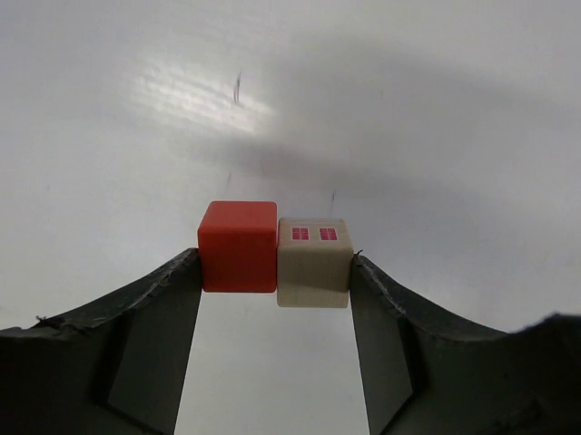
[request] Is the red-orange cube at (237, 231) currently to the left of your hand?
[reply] Yes
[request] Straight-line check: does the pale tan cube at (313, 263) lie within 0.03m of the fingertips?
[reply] Yes
